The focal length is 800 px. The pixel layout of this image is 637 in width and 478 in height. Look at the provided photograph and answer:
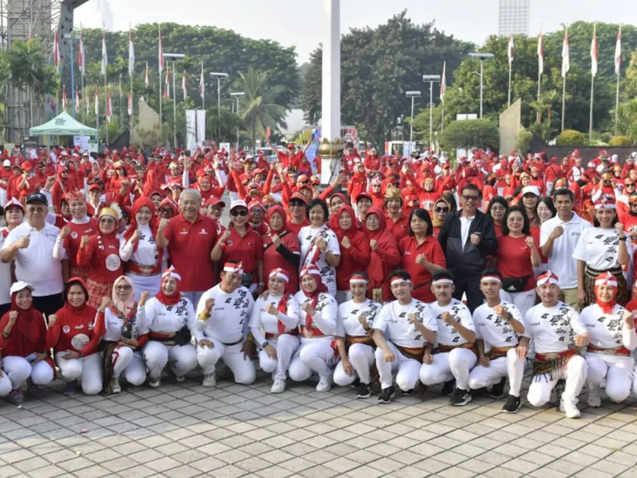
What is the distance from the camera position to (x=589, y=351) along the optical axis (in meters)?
6.68

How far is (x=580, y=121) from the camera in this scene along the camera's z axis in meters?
51.3

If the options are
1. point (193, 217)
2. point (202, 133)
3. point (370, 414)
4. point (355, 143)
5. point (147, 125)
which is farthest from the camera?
point (147, 125)

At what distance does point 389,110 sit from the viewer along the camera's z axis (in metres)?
70.0

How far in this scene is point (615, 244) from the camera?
7.17m

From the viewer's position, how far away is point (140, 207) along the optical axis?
25.5ft

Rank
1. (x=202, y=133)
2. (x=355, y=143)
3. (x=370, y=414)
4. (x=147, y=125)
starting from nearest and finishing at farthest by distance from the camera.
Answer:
(x=370, y=414)
(x=355, y=143)
(x=202, y=133)
(x=147, y=125)

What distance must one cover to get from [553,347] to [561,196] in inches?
66.5

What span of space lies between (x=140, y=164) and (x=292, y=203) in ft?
51.2

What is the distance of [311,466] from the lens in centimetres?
542

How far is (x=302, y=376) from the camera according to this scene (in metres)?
7.21

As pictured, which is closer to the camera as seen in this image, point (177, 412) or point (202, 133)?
point (177, 412)

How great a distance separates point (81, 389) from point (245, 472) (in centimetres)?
246

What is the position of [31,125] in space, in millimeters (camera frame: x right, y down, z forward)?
(-16584, -6544, 46616)

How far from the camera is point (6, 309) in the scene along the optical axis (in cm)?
724

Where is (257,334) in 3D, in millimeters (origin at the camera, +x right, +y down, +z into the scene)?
(-559, 885, 7431)

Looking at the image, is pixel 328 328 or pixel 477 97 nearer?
pixel 328 328

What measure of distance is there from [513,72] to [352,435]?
49005 millimetres

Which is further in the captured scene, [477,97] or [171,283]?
[477,97]

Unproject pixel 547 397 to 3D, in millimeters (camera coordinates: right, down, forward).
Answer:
(1862, 1284, 6515)

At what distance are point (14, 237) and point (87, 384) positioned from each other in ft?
4.90

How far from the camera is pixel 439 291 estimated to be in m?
6.81

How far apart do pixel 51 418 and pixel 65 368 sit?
60 centimetres
